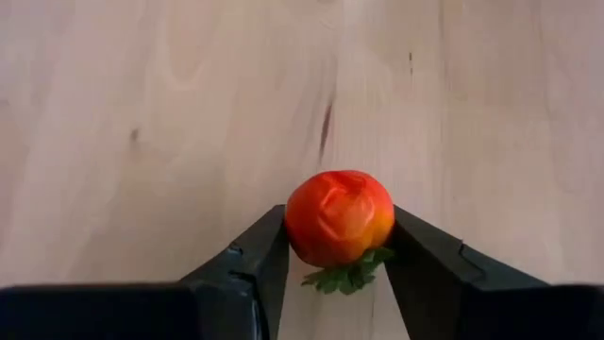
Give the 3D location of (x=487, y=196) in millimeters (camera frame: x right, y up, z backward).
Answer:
(71, -10, -116)

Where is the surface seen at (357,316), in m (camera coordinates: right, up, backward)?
(0.020, -0.051, -0.109)

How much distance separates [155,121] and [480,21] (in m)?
0.147

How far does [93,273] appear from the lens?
0.376ft

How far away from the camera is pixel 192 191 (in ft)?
0.395

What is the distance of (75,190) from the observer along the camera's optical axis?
0.122 meters

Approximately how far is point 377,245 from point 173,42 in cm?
12.1

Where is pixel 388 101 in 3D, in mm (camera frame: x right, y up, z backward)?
(36, 29, -126)

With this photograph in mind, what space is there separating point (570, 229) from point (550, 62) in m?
0.069

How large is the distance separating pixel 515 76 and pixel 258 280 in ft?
0.435

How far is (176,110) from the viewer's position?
5.06 inches

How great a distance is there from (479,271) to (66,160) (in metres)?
0.149

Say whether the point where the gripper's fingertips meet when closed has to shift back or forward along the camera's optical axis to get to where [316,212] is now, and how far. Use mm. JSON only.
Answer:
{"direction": "back", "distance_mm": 23}

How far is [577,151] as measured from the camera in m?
0.119

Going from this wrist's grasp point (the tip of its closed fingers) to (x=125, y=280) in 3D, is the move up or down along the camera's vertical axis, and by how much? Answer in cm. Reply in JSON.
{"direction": "down", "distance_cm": 2.2}

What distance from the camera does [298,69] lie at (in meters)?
0.131

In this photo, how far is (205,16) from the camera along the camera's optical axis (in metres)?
0.139

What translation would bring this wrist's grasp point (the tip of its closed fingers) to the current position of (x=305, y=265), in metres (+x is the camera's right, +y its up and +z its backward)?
(-0.009, -0.017, -0.005)

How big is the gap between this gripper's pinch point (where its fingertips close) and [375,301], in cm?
3.2

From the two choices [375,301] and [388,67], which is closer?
[375,301]

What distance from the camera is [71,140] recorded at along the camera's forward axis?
12.7cm

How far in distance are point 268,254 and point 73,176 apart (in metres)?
0.100

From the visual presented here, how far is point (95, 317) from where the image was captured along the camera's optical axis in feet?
0.113
